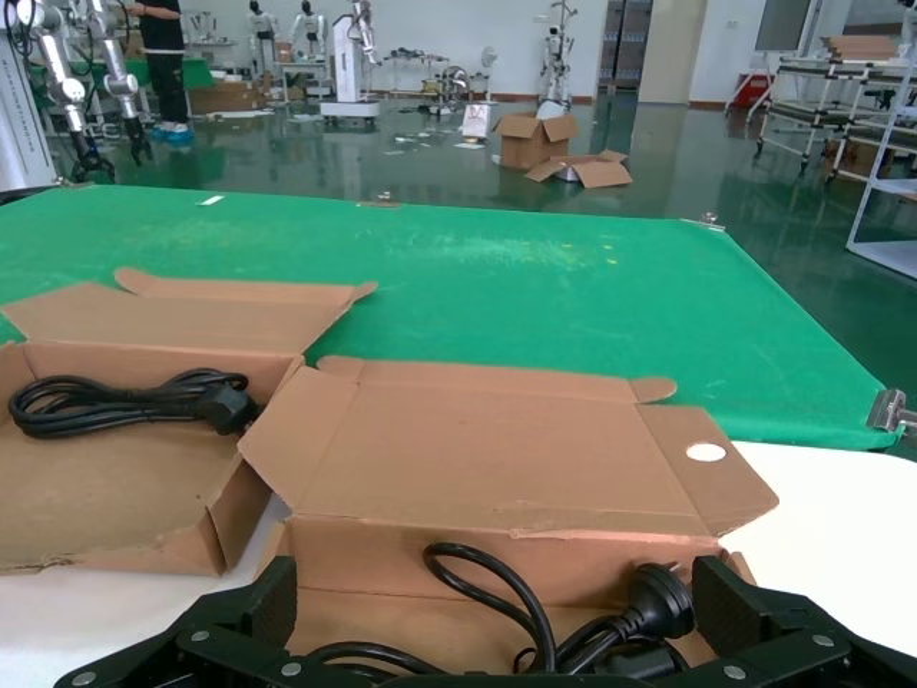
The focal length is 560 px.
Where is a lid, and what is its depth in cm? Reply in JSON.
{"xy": [440, 445], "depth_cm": 38.0}
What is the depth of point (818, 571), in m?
0.342
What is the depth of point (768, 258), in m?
2.492
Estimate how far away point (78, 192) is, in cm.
98.2
